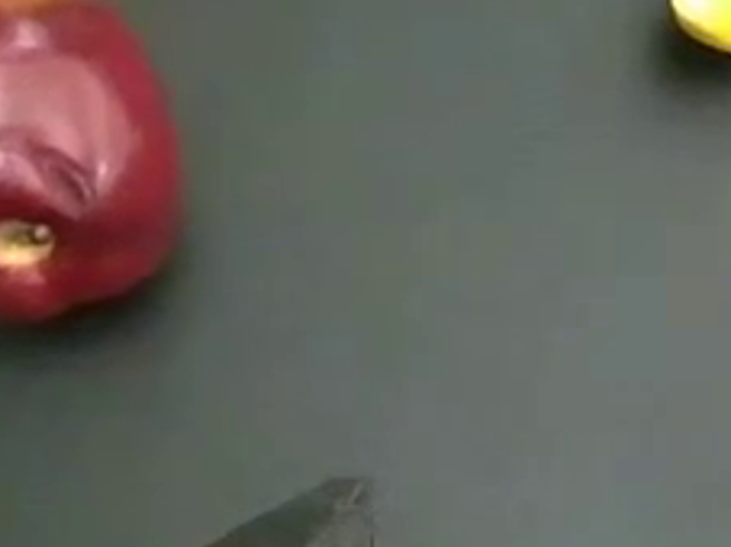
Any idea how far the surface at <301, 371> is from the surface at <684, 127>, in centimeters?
That's roughly 13.6 centimeters.
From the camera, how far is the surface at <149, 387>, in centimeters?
Depth: 28.6 centimeters.
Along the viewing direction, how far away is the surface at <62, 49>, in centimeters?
25.8 centimeters from the camera.
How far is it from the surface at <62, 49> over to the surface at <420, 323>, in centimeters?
Somewhere around 10.6 centimeters.
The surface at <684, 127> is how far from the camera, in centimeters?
About 31.4 centimeters from the camera.
